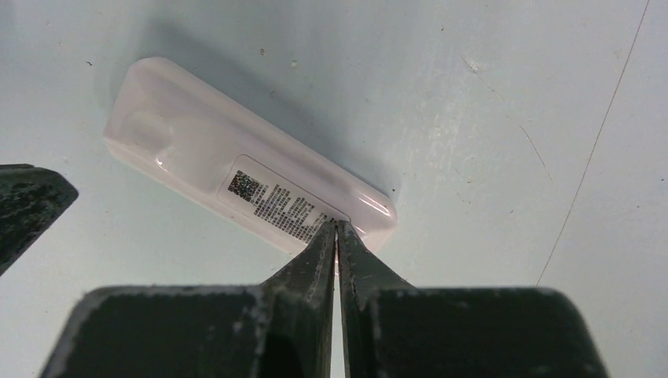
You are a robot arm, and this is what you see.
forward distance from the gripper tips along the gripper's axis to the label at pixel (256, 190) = 1.0cm
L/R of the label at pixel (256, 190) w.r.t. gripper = Left
